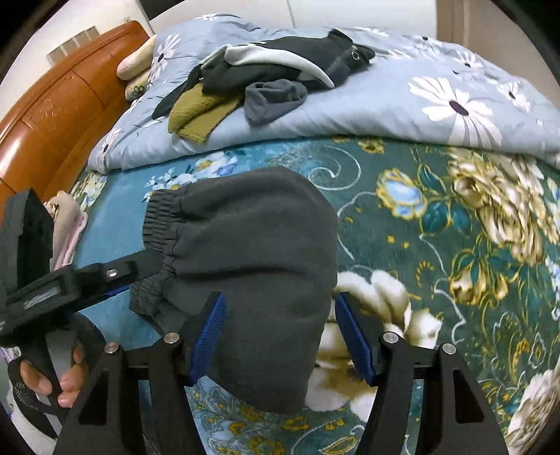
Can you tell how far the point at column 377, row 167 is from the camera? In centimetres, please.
27.8 centimetres
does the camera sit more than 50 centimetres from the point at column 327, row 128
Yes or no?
No
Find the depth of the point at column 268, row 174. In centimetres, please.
16.9 centimetres
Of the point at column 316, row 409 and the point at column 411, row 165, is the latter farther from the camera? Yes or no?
Yes
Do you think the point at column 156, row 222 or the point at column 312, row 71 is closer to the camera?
The point at column 156, row 222
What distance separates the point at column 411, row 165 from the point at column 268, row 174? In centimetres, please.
23.6 centimetres
